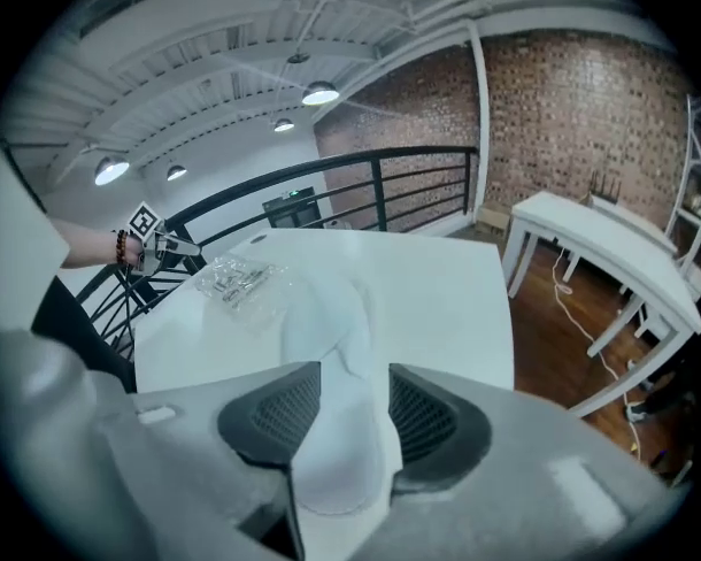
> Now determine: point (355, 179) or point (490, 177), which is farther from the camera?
Point (355, 179), by depth.
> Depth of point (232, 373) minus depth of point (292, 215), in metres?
Depth difference is -5.76 m.
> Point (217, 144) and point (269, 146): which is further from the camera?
Point (269, 146), it's more distant.
